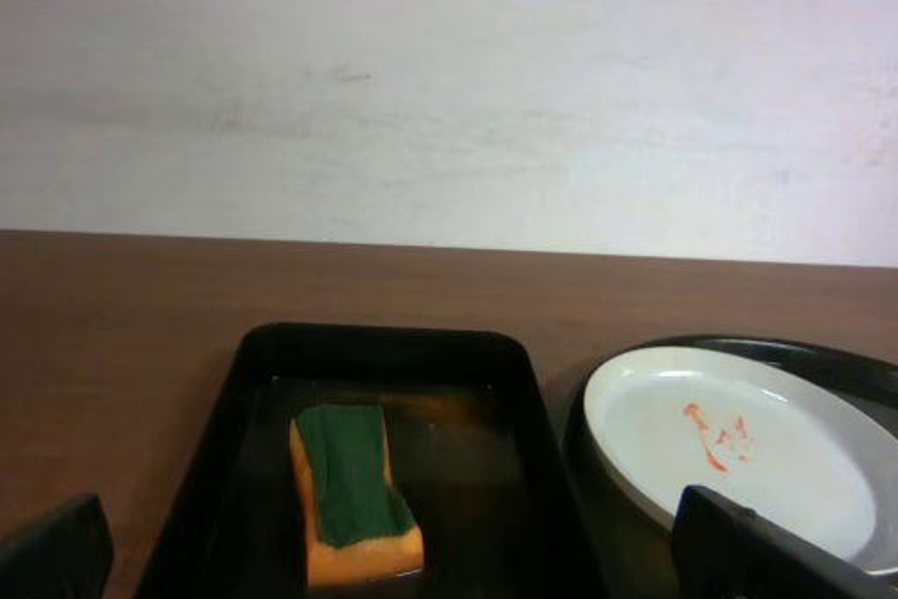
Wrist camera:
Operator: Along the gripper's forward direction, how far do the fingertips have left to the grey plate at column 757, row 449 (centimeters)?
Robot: 22.0 cm
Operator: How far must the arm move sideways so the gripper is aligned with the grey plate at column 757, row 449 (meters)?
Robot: 0.233 m right
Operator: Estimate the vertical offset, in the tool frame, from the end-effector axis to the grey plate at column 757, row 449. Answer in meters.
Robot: 0.163 m down
